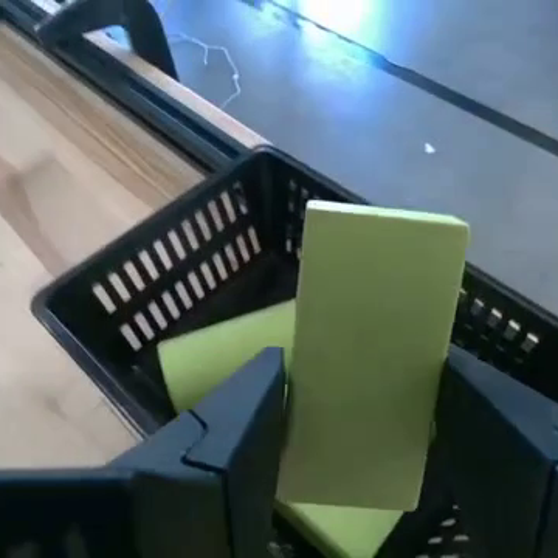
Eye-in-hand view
If the gripper travels 0.04 metres the way it's pointing, do its fingertips stop short of the point level with the black bin at (120,287)?
Answer: yes
In this wrist photo, which way must the lime green block at (374,341) be shifted sideways to sit at the horizontal centre?
Answer: left
With the lime green block at (374,341) as the destination, does the black bin at (120,287) travel closer to the camera or farther from the camera?
Answer: closer
keeping the gripper still, which horizontal direction in the frame should the black bin at (120,287) go to line up with it?
Answer: right
